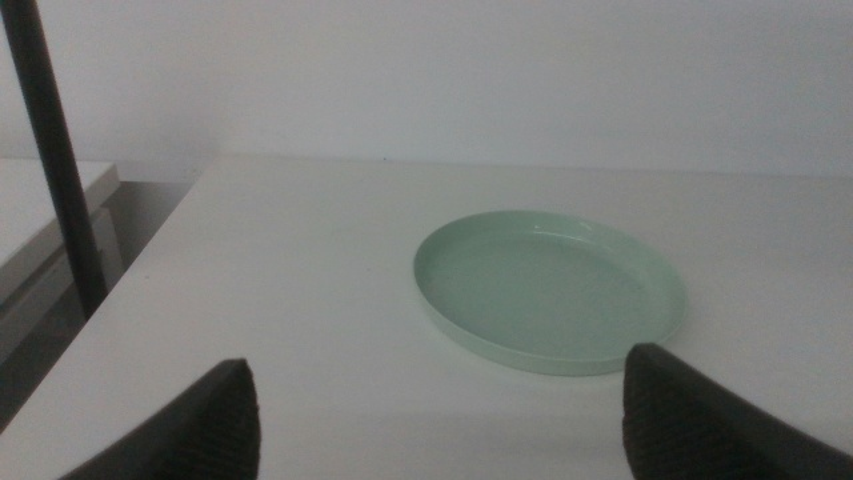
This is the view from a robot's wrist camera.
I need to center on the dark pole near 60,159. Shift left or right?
left
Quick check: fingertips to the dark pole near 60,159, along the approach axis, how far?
26.7 cm
